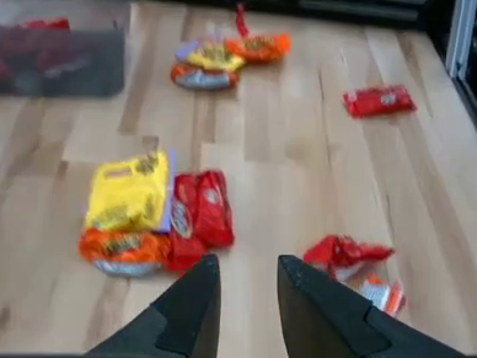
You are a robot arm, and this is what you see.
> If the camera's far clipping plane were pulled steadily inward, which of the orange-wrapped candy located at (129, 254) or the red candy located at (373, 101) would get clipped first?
The red candy.
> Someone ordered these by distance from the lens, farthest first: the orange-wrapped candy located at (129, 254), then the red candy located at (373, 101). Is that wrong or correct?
Wrong.
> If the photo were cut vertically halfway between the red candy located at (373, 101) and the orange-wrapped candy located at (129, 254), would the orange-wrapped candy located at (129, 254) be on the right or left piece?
Left.
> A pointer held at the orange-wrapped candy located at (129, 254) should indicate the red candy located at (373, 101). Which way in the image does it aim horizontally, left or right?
Right.
